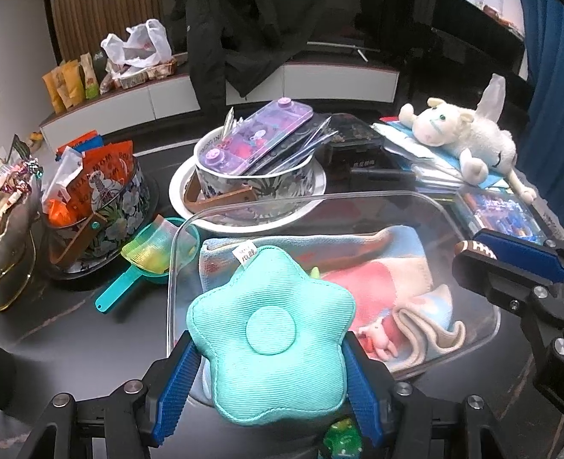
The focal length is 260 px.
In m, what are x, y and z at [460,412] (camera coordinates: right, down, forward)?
(0.061, 0.057, 0.056)

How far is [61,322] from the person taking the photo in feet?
0.698

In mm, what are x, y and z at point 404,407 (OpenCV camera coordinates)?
(38, 51, 60)

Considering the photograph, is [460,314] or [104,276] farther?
[104,276]

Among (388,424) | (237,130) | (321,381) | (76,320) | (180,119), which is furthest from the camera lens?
(180,119)

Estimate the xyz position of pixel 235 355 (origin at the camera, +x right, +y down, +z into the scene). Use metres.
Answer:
(-0.019, 0.051, 0.099)

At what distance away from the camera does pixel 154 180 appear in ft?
1.100

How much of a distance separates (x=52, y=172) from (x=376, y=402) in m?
0.367

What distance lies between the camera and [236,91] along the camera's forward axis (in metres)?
1.111

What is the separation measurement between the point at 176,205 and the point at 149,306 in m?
0.128

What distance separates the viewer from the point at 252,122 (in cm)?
32.6

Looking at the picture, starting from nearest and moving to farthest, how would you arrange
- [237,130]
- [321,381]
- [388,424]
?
[388,424], [321,381], [237,130]

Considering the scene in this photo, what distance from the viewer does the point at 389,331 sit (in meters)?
0.206

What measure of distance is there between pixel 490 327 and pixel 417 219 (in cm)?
12.4

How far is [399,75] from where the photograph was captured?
3.915ft

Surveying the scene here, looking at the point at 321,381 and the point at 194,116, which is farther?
the point at 194,116

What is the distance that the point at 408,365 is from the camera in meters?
0.163

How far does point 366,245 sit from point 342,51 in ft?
4.965

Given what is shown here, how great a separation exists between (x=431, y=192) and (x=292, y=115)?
0.228 meters

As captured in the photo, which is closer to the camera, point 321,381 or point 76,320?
point 321,381

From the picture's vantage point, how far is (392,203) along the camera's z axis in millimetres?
231

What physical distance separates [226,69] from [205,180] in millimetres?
1016

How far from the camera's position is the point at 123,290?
0.222 m
